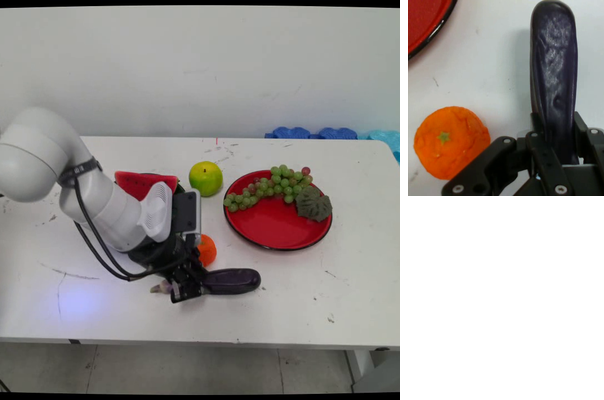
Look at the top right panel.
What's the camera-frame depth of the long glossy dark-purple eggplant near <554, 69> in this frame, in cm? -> Roughly 17.6 centimetres.
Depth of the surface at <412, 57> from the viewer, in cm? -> Close to 23.8 centimetres.
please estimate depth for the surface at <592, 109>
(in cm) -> Looks like 23.2 centimetres.
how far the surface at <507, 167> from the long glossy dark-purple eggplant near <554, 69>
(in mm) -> Roughly 77 millimetres.
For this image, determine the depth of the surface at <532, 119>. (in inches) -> I'd say 7.1 inches.
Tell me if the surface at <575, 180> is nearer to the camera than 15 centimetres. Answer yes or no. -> yes
